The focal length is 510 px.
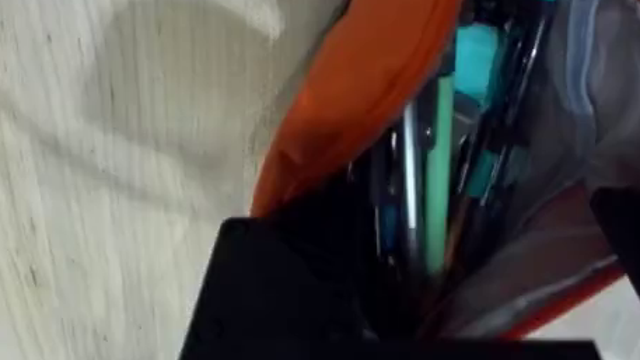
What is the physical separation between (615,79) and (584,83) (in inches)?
0.48

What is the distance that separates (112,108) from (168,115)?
0.023 metres

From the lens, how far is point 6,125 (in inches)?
9.09

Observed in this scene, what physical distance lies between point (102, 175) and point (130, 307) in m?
0.078

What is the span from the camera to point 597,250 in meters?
0.198

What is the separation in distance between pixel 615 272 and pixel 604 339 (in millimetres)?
183

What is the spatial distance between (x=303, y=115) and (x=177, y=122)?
79mm

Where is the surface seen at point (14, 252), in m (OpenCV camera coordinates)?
(-0.146, 0.035, 0.260)

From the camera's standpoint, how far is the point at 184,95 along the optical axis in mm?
233

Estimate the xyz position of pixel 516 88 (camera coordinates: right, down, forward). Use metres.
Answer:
(0.082, -0.038, 0.206)

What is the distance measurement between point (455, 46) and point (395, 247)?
0.092 meters

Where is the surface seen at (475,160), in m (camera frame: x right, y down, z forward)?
(0.069, -0.009, 0.222)

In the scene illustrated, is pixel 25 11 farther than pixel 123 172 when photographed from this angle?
No

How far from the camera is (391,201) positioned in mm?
226

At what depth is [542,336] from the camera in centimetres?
33.6

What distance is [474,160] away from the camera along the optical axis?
22.2 cm

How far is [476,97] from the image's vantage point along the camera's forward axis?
0.212 m

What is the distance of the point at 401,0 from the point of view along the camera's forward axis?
7.10 inches

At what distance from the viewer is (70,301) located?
0.905ft

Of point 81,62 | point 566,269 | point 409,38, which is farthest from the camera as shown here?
point 81,62

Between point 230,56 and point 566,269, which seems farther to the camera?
point 230,56

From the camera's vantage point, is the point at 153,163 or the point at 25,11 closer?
the point at 25,11

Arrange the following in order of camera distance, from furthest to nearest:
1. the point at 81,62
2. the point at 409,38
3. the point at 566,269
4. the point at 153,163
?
the point at 153,163 → the point at 81,62 → the point at 566,269 → the point at 409,38
